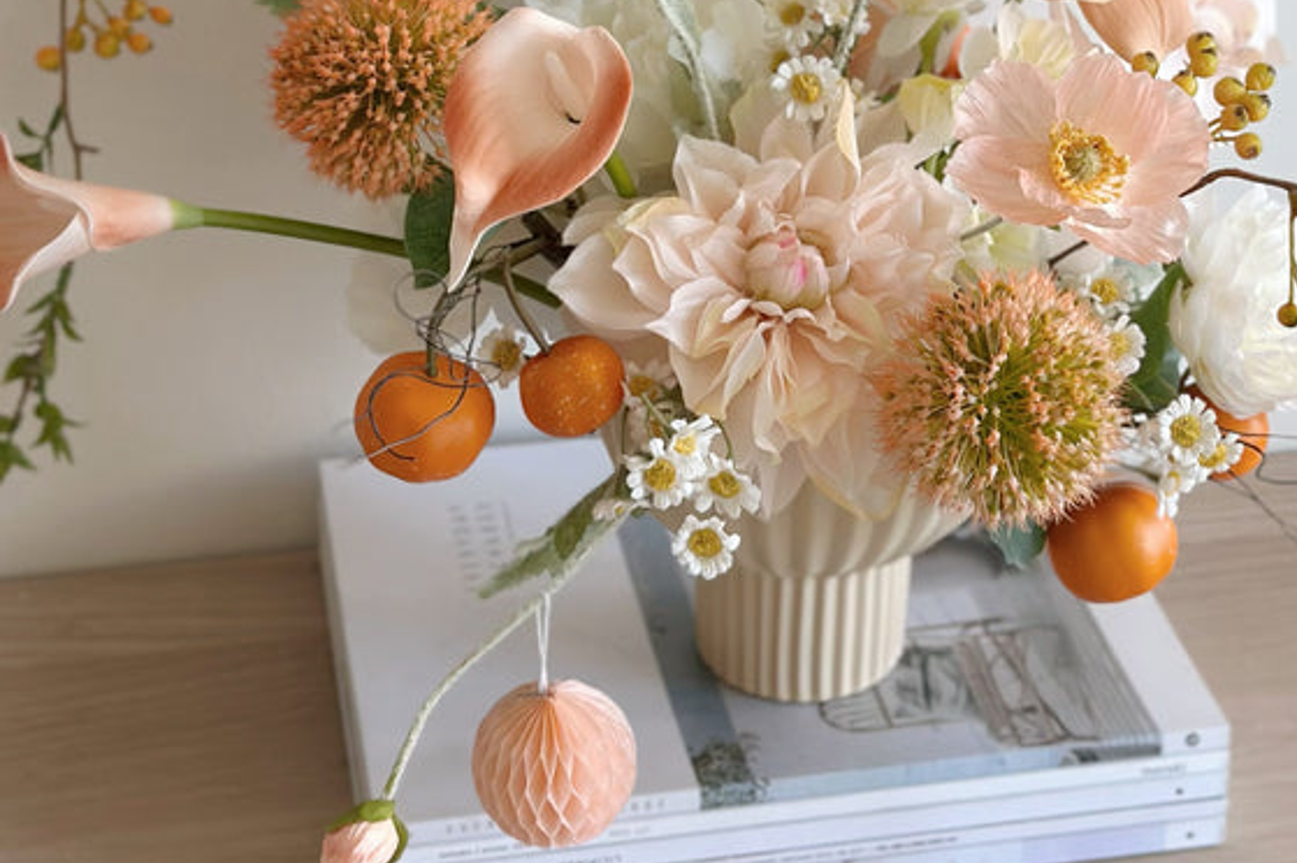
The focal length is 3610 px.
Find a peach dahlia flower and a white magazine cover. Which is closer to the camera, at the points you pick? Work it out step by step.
Peach dahlia flower: at (773, 293), depth ≈ 105.1 cm
White magazine cover: at (704, 734), depth ≈ 116.7 cm
Compare the depths: 105.1 < 116.7
Closer to the camera: peach dahlia flower
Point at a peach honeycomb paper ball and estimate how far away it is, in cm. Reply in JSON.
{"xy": [553, 764], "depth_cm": 104.1}
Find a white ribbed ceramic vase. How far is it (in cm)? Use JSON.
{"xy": [815, 599], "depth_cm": 117.2}
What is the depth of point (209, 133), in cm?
125.5
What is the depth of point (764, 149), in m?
1.07
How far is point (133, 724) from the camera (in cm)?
121.1
